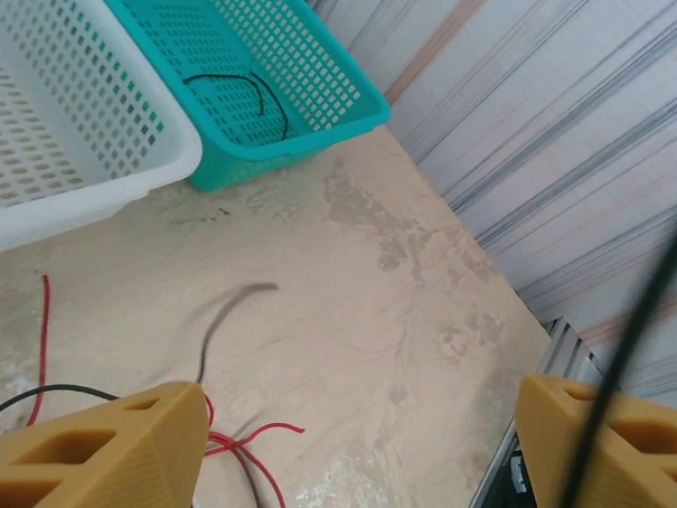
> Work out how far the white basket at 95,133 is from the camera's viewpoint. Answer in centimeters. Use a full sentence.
The z-distance from the camera to the white basket at 95,133 is 36.2 cm.
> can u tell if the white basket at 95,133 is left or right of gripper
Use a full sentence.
Relative to the end effector, the white basket at 95,133 falls on the left.
